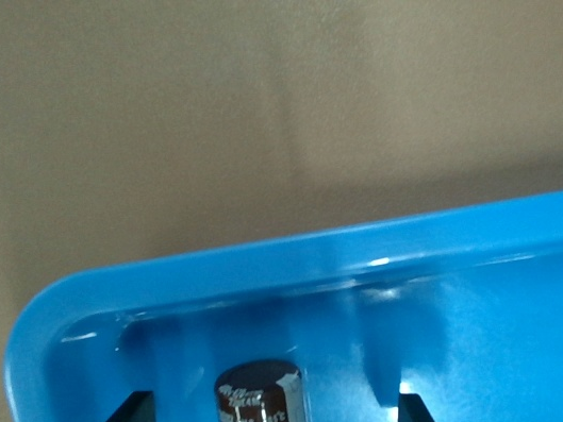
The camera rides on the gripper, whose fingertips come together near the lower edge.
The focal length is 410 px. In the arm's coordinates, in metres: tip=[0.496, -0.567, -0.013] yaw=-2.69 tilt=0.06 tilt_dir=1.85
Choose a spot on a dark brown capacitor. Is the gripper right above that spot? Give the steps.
Dark brown capacitor: at (260, 393)
Going straight down, the gripper lands at: (276, 415)
Gap right in the image ~ -0.002 m
Gap up in the image ~ 0.025 m
Image right, in the arm's axes = (cos(yaw), sin(yaw)) = (cos(-2.69), sin(-2.69)) = (-0.900, -0.436)
Image up, in the arm's axes = (-sin(yaw), cos(yaw)) = (0.436, -0.900)
Move = gap right * image right + gap up * image up = -0.002 * (-0.900, -0.436) + 0.025 * (0.436, -0.900) = (0.013, -0.022) m
Goal = tip + move = (0.496, -0.567) + (0.013, -0.022) = (0.509, -0.589) m
Length of the move = sqrt(0.013**2 + (-0.022)**2) = 0.026 m
Lined up (within 0.02 m)? 0.026 >= 0.02, so no
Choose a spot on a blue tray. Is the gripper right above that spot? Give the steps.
Blue tray: at (496, 310)
Going straight down, the gripper lands at: (276, 415)
Gap right in the image ~ 0.082 m
Gap up in the image ~ 0.043 m
Image right, in the arm's axes = (cos(yaw), sin(yaw)) = (cos(-2.69), sin(-2.69)) = (-0.900, -0.436)
Image up, in the arm's axes = (-sin(yaw), cos(yaw)) = (0.436, -0.900)
Move = gap right * image right + gap up * image up = 0.082 * (-0.900, -0.436) + 0.043 * (0.436, -0.900) = (-0.055, -0.074) m
Goal = tip + move = (0.496, -0.567) + (-0.055, -0.074) = (0.441, -0.641) m
Length of the move = sqrt((-0.055)**2 + (-0.074)**2) = 0.092 m
Lined up (within 0.02 m)? 0.092 >= 0.02, so no
